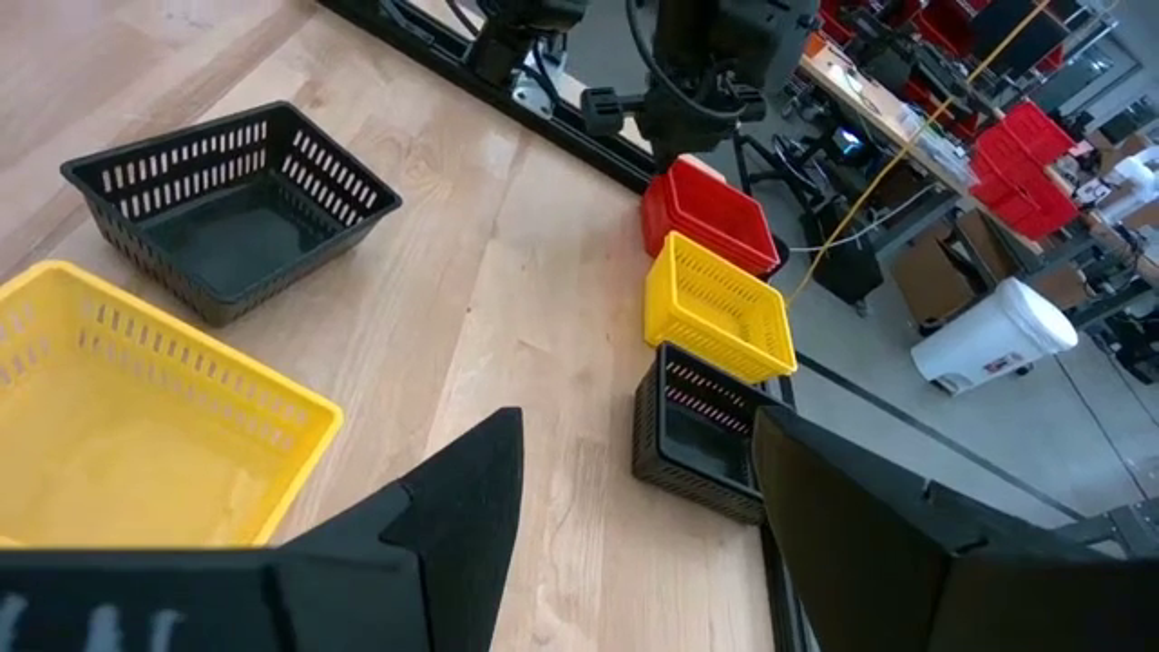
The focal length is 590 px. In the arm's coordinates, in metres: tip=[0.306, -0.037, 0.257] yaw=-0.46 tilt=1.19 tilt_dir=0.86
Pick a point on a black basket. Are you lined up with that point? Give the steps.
Black basket: at (230, 200)
Spot straight below the gripper: below the image
Offset right in the image ≈ -0.145 m
Offset up in the image ≈ 0.277 m
Image right, in the arm's axes = (cos(yaw), sin(yaw)) = (cos(-0.46), sin(-0.46)) = (0.896, -0.444)
Image up, in the arm's axes = (-sin(yaw), cos(yaw)) = (0.444, 0.896)
Move = offset right × image right + offset up × image up = -0.145 × (0.896, -0.444) + 0.277 × (0.444, 0.896) = (-0.007, 0.313) m
Target = tip + move = (0.306, -0.037) + (-0.007, 0.313) = (0.299, 0.276) m
Length of the move = √((-0.007)² + 0.313²) = 0.313 m
Lined up (within 0.02 m)? 0.313 ≥ 0.02, so no
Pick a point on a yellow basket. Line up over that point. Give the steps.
Yellow basket: at (167, 441)
Spot straight below the gripper: below the image
Offset right in the image ≈ -0.107 m
Offset up in the image ≈ 0.101 m
Image right, in the arm's axes = (cos(yaw), sin(yaw)) = (cos(-0.46), sin(-0.46)) = (0.896, -0.444)
Image up, in the arm's axes = (-sin(yaw), cos(yaw)) = (0.444, 0.896)
Move = offset right × image right + offset up × image up = -0.107 × (0.896, -0.444) + 0.101 × (0.444, 0.896) = (-0.051, 0.138) m
Target = tip + move = (0.306, -0.037) + (-0.051, 0.138) = (0.255, 0.101) m
Length of the move = √((-0.051)² + 0.138²) = 0.147 m
Already lined up (within 0.02 m)? 0.147 ≥ 0.02, so no
